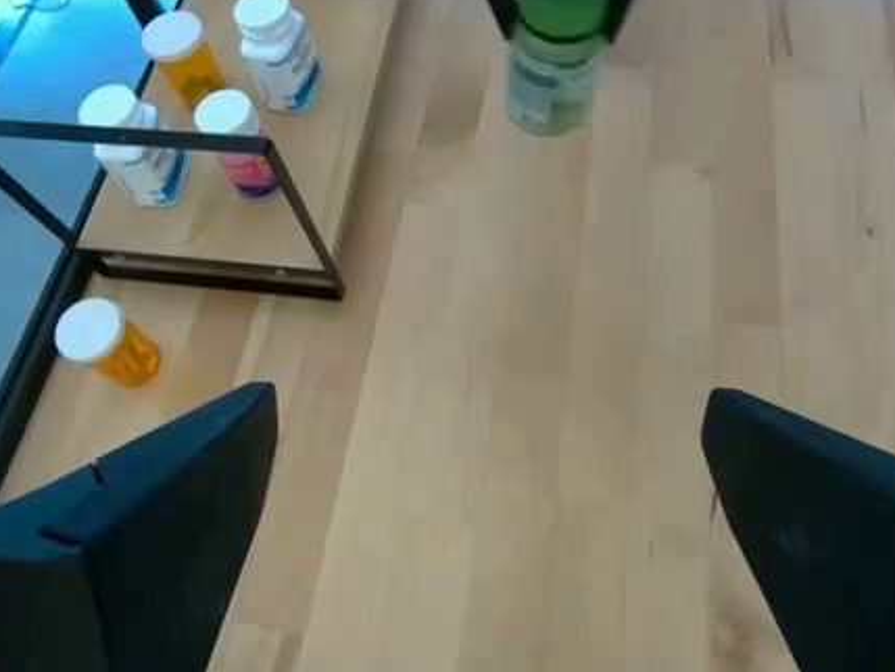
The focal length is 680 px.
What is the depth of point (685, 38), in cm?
58.7
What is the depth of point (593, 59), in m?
0.347
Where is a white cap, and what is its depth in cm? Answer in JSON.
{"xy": [88, 330], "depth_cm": 44.5}
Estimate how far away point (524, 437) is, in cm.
44.9
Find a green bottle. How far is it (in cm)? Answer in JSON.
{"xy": [558, 40], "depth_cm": 32.8}
